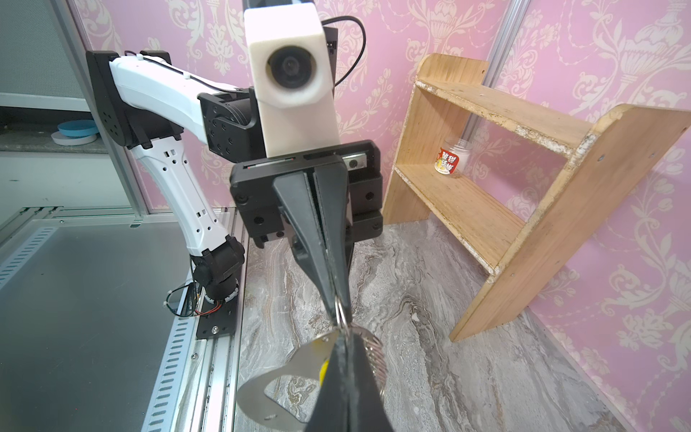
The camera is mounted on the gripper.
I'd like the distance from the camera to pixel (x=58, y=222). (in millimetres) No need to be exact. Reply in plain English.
Looking through the camera, pixel (x=58, y=222) is about 648 mm away.
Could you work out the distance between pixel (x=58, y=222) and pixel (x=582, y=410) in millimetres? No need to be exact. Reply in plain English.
Straight-line distance, pixel (x=58, y=222) to pixel (x=582, y=410): 1290 mm.
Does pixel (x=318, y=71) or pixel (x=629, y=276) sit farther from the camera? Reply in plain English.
As for pixel (x=318, y=71) and pixel (x=629, y=276), the farther away is pixel (x=629, y=276).
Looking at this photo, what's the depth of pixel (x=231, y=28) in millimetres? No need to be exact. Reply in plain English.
Along the camera's viewing axis, pixel (x=231, y=28) is 552 mm out.
